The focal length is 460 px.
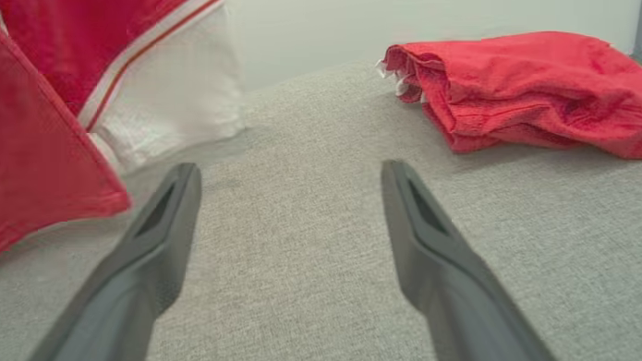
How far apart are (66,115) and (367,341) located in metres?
0.219

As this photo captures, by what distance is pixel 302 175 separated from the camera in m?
0.340

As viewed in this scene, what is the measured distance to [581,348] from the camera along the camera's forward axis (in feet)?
0.715

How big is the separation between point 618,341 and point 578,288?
0.028m

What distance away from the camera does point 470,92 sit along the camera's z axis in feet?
0.953

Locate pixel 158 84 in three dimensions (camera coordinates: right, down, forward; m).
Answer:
(-0.133, -0.079, 0.358)

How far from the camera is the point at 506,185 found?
299 millimetres

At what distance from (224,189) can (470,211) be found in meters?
0.172

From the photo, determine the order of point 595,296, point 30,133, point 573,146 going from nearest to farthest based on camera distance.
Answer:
point 595,296, point 30,133, point 573,146

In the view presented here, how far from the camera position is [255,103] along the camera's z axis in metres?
0.468

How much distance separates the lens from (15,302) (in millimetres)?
284

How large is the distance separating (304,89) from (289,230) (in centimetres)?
22.8

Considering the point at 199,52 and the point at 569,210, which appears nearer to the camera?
the point at 569,210

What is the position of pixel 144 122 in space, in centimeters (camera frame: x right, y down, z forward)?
(-14.7, -4.8, 36.6)

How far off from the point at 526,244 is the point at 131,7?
12.05 inches

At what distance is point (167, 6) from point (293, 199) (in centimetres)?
17.6

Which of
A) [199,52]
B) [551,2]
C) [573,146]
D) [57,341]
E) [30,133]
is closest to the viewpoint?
[57,341]

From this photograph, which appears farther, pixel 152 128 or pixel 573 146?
pixel 152 128

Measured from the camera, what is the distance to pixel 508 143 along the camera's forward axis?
13.04 inches

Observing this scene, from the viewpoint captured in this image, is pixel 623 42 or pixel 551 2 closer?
pixel 551 2

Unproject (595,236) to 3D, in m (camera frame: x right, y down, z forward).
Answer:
(0.146, 0.030, 0.261)

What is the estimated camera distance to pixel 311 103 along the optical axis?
44.0 cm

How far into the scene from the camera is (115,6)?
0.315 meters
